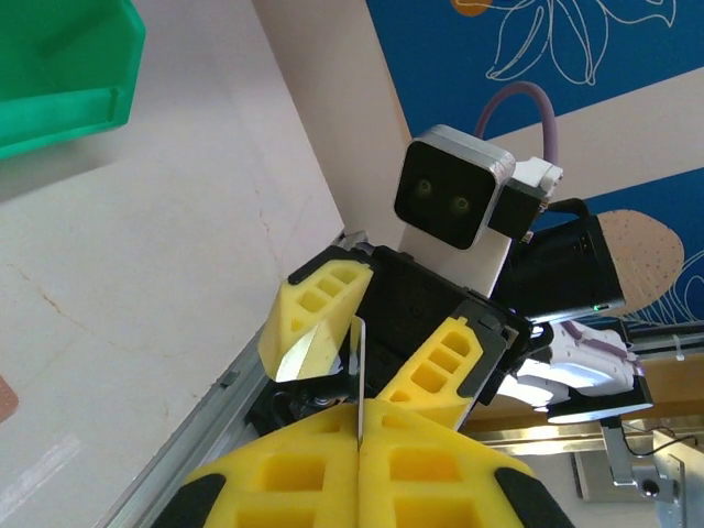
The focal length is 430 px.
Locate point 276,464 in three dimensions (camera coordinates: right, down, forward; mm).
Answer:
(-12, 33, 70)

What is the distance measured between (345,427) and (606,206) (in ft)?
2.17

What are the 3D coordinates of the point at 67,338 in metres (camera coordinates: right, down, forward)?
(-0.166, 0.044, 0.250)

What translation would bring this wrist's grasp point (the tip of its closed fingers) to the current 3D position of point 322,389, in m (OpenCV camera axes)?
(-0.030, 0.087, 0.322)

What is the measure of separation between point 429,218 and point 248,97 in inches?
14.71

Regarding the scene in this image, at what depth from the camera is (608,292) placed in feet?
0.75

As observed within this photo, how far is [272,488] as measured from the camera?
0.07 metres

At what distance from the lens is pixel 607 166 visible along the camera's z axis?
594 mm

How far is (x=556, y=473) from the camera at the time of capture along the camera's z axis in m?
2.04

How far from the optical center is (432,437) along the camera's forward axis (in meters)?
0.07

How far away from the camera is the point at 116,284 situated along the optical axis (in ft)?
0.94

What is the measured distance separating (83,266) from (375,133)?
48.1 cm

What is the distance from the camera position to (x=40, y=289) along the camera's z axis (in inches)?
9.53

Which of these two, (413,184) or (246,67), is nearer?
(413,184)

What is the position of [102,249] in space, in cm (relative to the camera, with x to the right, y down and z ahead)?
(-16.5, -0.9, 28.4)

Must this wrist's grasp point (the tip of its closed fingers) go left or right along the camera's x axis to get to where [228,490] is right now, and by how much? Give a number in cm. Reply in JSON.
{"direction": "left", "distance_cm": 1.9}

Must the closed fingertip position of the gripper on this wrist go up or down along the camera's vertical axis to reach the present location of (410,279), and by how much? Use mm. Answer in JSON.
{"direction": "up", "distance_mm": 27}

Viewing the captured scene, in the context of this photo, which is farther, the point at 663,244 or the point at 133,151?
the point at 663,244

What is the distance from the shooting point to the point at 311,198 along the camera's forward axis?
0.58 metres

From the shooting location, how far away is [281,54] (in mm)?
636

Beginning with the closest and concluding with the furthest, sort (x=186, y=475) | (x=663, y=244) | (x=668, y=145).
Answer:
(x=186, y=475)
(x=668, y=145)
(x=663, y=244)

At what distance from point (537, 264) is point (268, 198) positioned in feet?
1.04

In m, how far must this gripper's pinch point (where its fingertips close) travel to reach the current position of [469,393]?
0.07

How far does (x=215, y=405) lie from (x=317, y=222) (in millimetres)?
296

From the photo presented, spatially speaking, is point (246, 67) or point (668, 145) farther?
point (668, 145)

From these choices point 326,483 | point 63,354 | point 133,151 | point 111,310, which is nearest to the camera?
point 326,483

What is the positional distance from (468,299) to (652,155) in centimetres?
54.2
